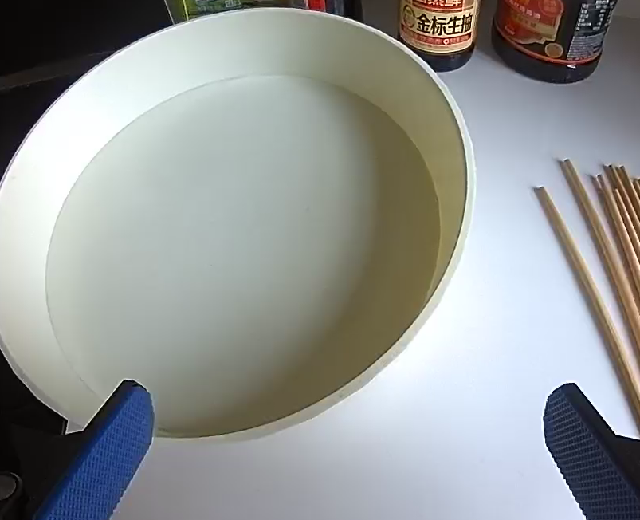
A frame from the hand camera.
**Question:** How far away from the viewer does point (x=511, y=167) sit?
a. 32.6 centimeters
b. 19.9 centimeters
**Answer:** a

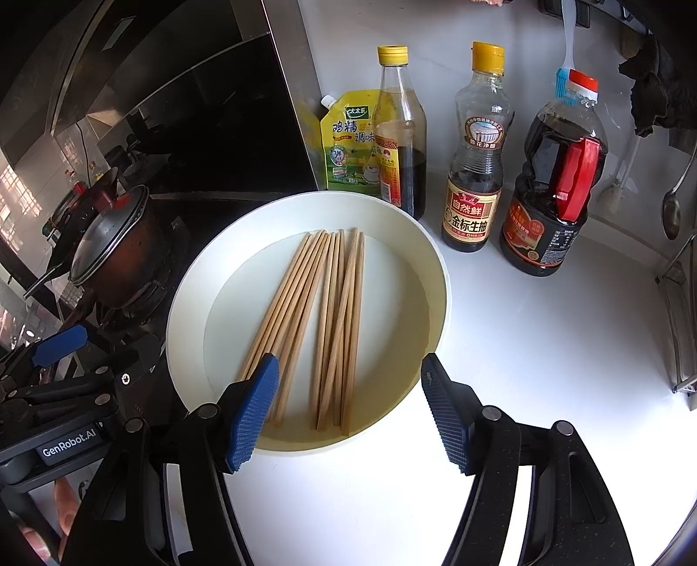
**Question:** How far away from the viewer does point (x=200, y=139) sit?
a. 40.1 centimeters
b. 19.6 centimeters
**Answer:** a

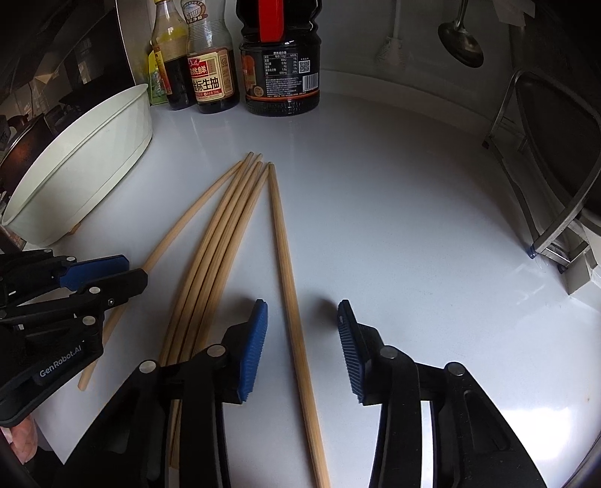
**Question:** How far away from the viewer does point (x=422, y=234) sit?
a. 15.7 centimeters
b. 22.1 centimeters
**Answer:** a

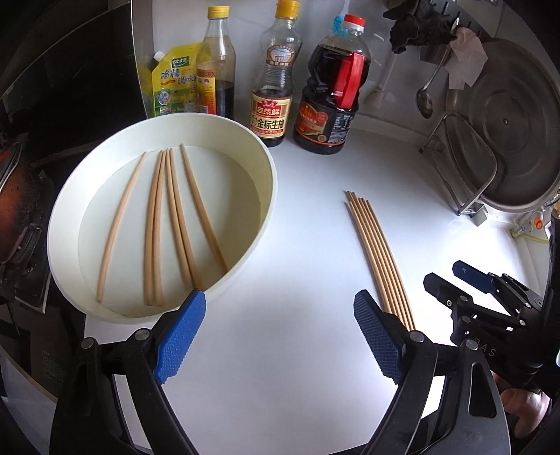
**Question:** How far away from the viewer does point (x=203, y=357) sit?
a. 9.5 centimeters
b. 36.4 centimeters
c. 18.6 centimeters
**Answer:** c

